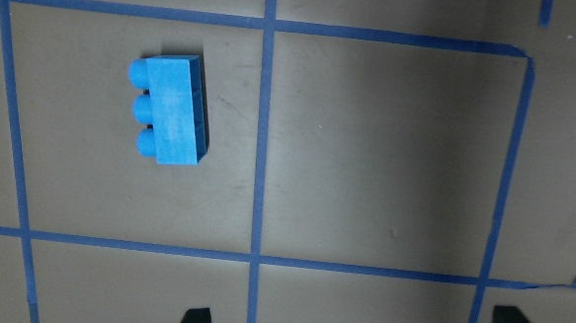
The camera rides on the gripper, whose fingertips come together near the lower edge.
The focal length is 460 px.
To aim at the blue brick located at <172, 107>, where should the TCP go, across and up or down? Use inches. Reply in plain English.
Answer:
That's 5.6 in left and 2.6 in up.
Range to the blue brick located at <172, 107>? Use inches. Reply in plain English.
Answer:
About 15.8 in from the camera.
